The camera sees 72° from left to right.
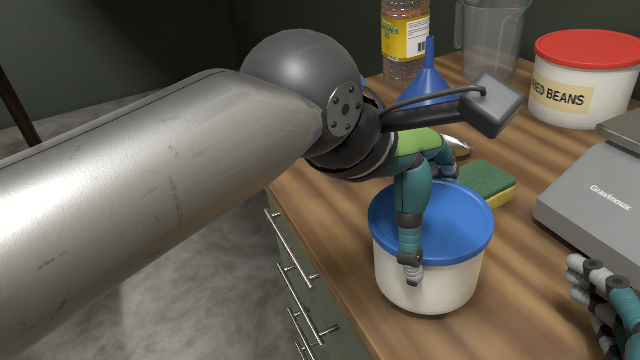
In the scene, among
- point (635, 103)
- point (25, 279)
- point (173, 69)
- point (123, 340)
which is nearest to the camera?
point (25, 279)

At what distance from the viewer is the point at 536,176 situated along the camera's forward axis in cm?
60.8

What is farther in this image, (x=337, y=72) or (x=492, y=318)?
(x=492, y=318)

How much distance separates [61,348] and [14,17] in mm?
2246

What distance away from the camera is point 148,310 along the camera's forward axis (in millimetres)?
1585

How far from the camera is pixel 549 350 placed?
1.314 feet

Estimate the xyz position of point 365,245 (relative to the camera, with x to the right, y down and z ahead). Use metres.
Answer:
(0.055, 0.079, 0.534)

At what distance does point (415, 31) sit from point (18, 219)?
30.89 inches

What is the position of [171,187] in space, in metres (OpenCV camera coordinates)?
(-0.059, 0.003, 0.175)

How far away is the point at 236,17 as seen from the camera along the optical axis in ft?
10.559

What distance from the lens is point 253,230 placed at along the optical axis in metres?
1.879

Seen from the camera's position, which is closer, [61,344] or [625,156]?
[625,156]

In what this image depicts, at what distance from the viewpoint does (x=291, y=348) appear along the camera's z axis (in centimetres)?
139.8

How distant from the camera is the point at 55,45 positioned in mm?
2896

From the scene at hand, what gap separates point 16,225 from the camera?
5.65 inches

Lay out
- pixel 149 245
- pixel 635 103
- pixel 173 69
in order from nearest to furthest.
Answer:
pixel 149 245
pixel 635 103
pixel 173 69

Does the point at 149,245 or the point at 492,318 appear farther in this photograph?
the point at 492,318

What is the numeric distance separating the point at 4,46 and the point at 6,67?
0.441ft

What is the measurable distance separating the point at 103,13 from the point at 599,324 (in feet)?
10.763

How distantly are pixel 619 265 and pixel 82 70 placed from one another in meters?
3.339

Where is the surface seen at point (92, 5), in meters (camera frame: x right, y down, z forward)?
(-1.477, -1.133, 2.872)

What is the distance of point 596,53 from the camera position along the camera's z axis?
0.655m

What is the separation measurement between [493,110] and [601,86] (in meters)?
0.540
